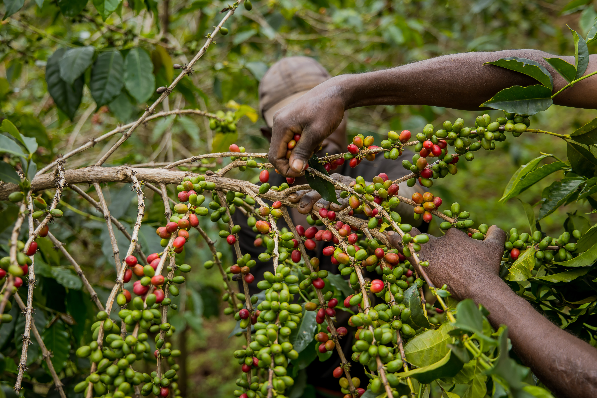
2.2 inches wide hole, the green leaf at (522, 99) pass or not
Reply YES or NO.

YES

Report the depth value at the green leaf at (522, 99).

23.2 inches

